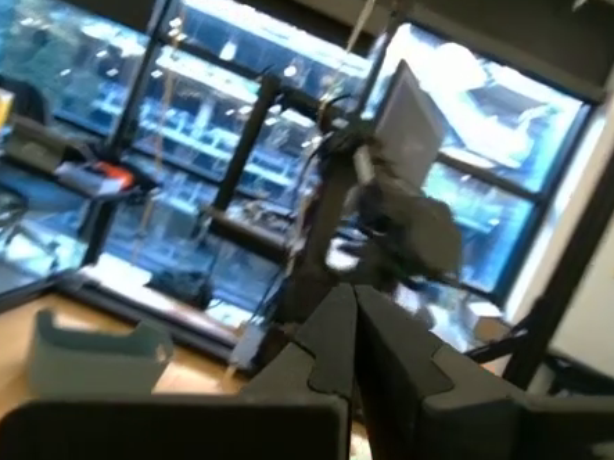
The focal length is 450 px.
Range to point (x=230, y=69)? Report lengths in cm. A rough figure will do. About 337 centimeters.
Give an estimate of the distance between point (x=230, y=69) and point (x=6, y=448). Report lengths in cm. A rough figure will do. About 359 centimeters.
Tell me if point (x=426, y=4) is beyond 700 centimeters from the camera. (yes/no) No.
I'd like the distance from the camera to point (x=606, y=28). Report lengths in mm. About 3139 millimeters.
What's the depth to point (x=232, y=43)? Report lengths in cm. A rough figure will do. About 333 centimeters.
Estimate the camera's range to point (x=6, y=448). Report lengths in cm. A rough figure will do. About 4 centimeters.
